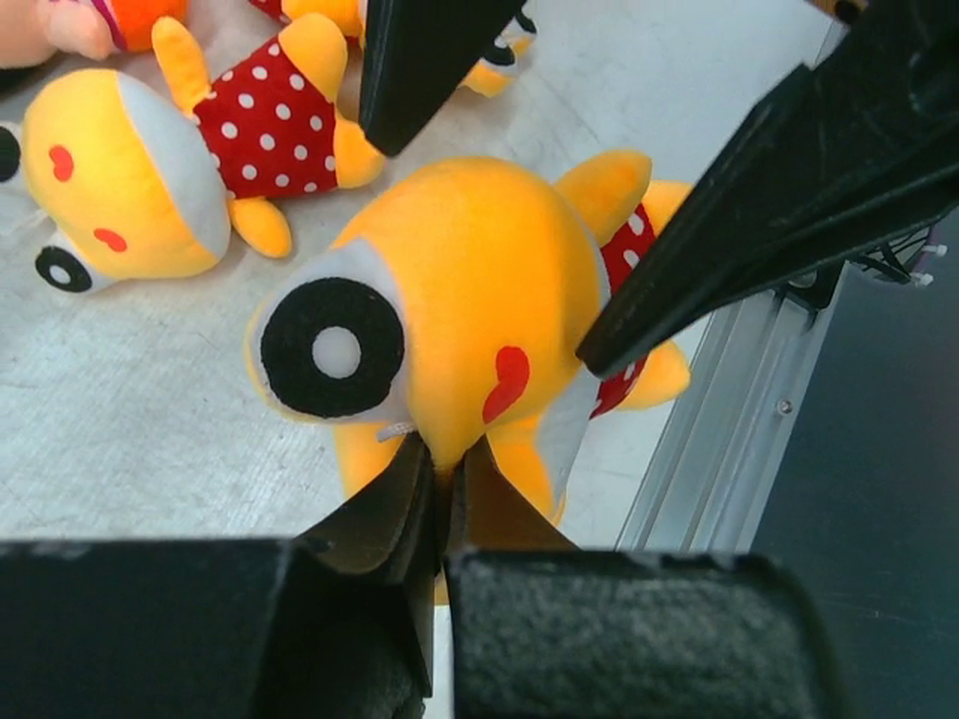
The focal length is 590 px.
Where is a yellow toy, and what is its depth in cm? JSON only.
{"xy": [490, 75], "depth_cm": 35.2}
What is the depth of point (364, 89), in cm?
14.1
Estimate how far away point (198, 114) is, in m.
0.319
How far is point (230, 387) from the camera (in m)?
0.354
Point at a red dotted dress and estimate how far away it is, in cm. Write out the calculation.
Pixel: (267, 123)
Endpoints: (213, 158), (328, 101)
Size in pixels = √((328 - 213)² + (158 - 101)²) = 128 px
Physical size ≈ 7.5 cm
Distance = focal length · physical size / size in pixels = 590 · 7.5 / 128 = 34.6 cm
